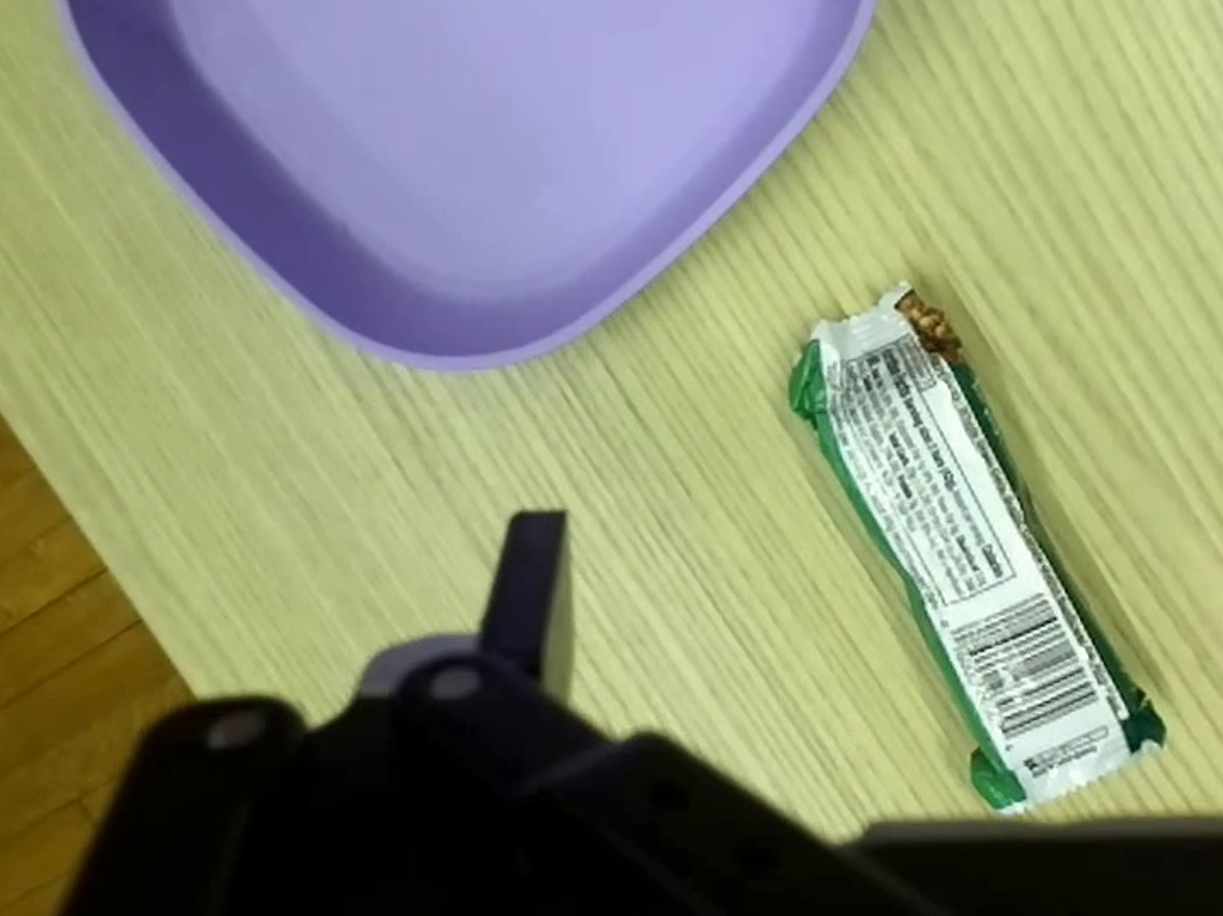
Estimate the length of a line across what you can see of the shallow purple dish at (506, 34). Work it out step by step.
Physical span ≈ 18.1 cm
Edge pixels: (103, 92), (830, 92)
Apparent span = 830 − 103 = 727 px
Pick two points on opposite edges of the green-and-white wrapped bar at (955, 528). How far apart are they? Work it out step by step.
Physical span ≈ 13.2 cm
Edge pixels: (850, 316), (1084, 786)
Apparent span = √((1084 − 850)² + (786 − 316)²) = 525 px
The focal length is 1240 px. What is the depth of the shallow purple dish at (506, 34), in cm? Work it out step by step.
Distance from the camera = focal length × physical span / apparent span = 1240 × 18.1 / 727 = 30.9 cm
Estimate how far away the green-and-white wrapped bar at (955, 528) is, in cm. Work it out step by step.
Distance from the camera = focal length × physical span / apparent span = 1240 × 13.2 / 525 = 31.2 cm
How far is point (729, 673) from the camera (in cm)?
34.3
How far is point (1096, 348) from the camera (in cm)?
31.5
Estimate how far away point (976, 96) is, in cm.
31.0
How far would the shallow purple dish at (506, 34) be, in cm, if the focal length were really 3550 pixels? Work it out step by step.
Distance from the camera = focal length × physical span / apparent span = 3550 × 18.1 / 727 = 88.4 cm
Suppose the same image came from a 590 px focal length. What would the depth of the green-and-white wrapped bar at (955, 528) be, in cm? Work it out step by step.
Distance from the camera = focal length × physical span / apparent span = 590 × 13.2 / 525 = 14.8 cm
